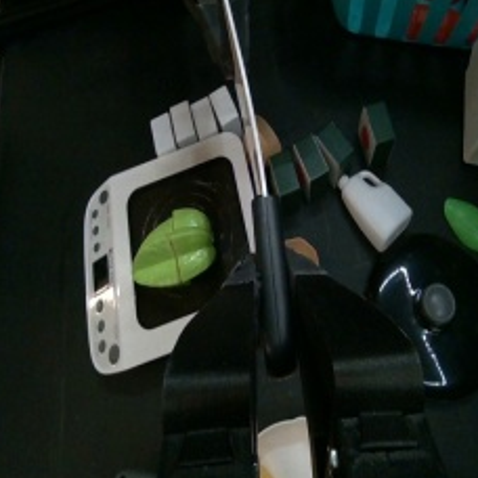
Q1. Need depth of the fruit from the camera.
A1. 276 millimeters

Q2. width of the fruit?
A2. 50 millimeters

